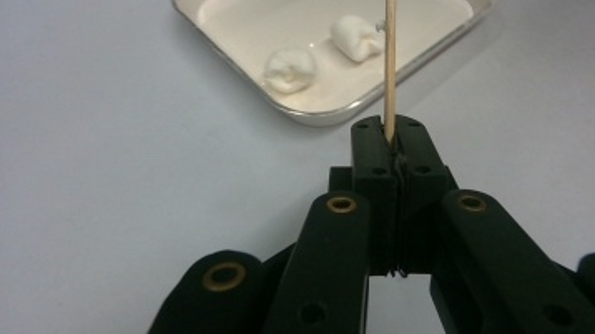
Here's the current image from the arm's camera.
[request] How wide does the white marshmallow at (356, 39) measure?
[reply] 0.8 in
